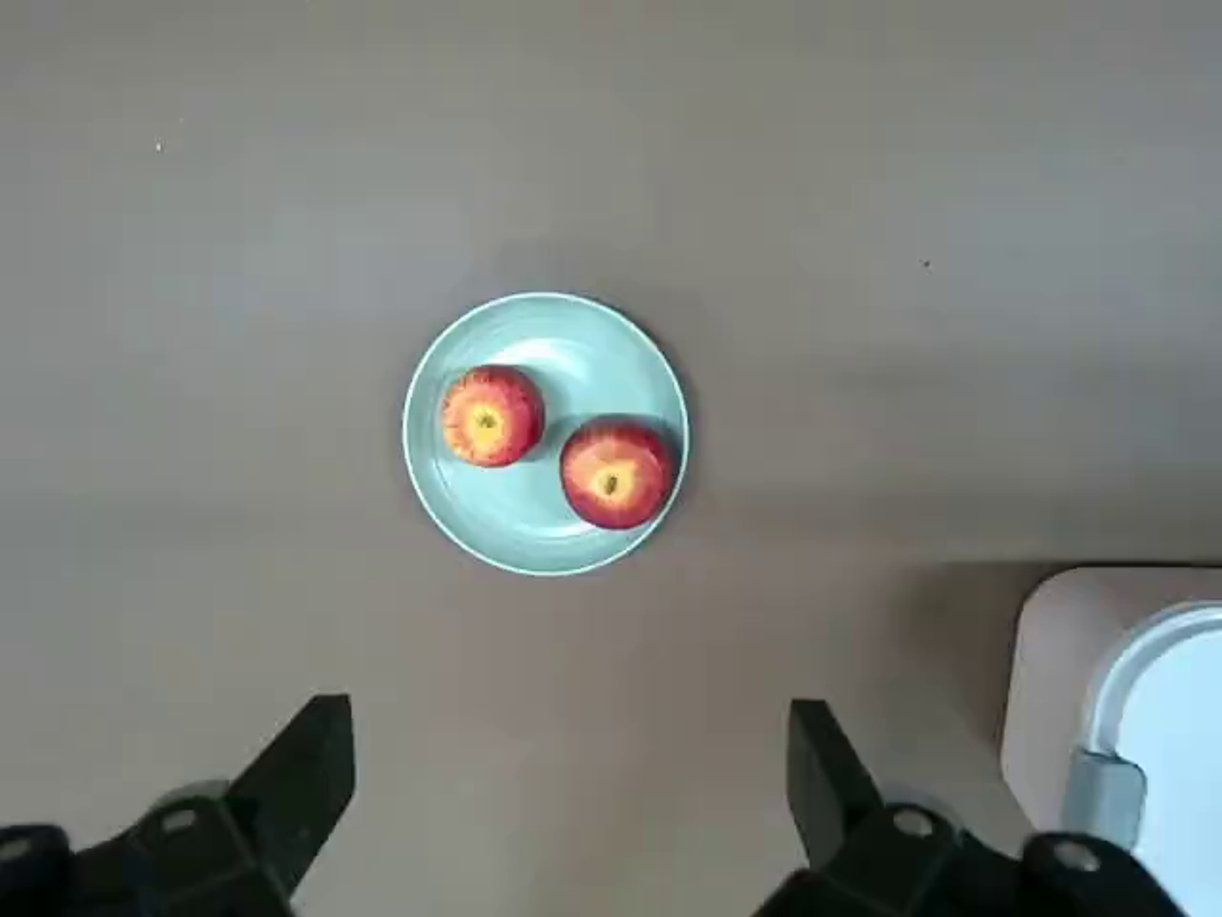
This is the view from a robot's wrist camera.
Prompt: If this photo were printed as a transparency, would the lid at column 1152, row 717 appear on the right or left when viewed face-down?
[1] right [2] left
Response: [2]

Prompt: From which side of the photo should a sideways-moving cover start so that the apple at column 493, row 402 stays visible longer than the lid at column 1152, row 717, right or left?
[1] left [2] right
Response: [2]

Prompt: With a close-up lens at one fixed working distance, which of the apple at column 493, row 402 or the green plate at column 592, row 363 would take more scanning to image completely?
[1] the green plate [2] the apple
Response: [1]

Prompt: If a lidar swept both from the same distance, which of the green plate at column 592, row 363 or the apple at column 493, row 402 would it hit with fewer beams?
[1] the apple [2] the green plate
Response: [1]

